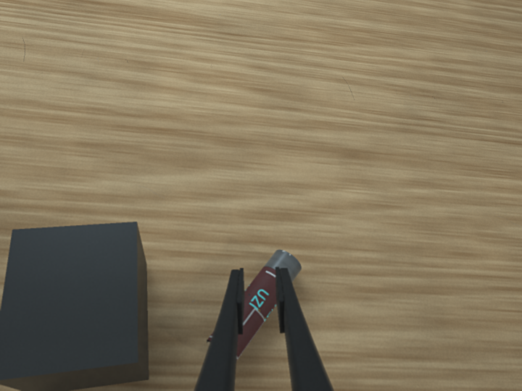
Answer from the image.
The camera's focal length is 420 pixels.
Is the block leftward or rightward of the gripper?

Left.

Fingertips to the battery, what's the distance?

19 mm.

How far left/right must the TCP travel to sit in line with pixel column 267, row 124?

Right by 6 mm.

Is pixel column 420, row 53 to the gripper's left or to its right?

Right.

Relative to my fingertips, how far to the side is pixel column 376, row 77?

Right by 77 mm.

